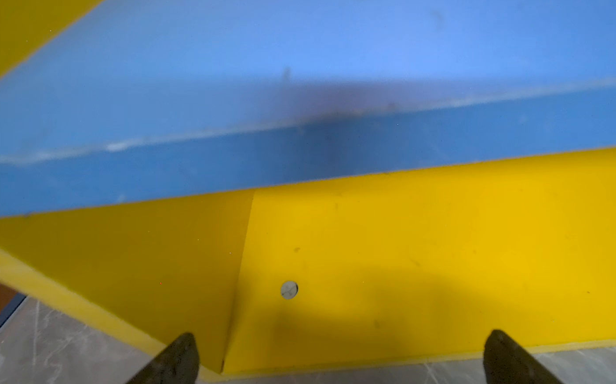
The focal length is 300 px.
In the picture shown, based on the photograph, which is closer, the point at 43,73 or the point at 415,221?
the point at 43,73

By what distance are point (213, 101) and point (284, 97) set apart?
0.01 metres

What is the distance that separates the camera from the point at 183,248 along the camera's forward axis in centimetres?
13.5

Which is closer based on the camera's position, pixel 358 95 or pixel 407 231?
pixel 358 95

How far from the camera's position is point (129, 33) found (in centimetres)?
7.5

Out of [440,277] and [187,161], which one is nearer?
[187,161]

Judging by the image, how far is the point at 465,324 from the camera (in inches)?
5.54

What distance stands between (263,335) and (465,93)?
0.503 feet

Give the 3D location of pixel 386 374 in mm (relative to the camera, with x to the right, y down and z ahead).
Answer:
(39, 83, 144)

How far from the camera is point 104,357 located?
18.3cm

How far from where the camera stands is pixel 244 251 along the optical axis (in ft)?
0.63

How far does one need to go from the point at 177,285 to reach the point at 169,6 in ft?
0.32

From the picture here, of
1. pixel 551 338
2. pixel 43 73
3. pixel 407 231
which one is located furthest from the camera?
pixel 407 231

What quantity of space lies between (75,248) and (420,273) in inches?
5.79

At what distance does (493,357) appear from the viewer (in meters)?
0.09

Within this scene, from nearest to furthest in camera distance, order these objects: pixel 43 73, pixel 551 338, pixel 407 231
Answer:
pixel 43 73 < pixel 551 338 < pixel 407 231

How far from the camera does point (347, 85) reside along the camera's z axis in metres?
0.05

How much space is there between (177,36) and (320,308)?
13.5 centimetres

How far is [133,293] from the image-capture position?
107 millimetres

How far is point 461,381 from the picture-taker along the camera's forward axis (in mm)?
135

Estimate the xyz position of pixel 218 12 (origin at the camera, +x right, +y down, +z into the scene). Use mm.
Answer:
(-21, -41, 74)

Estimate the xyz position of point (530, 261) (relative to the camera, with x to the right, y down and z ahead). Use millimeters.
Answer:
(122, 36, 150)

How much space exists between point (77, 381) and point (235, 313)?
0.294ft
